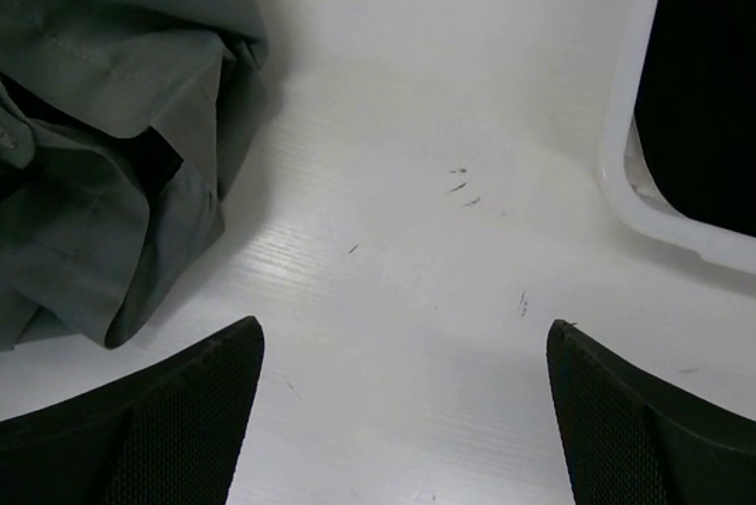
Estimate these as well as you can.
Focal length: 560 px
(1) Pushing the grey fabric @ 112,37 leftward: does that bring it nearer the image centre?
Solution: no
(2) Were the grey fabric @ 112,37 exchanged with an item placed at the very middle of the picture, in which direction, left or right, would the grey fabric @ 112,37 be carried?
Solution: right
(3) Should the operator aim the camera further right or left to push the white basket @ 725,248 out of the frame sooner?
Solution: left
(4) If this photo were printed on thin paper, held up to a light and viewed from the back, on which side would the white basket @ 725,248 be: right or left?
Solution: left
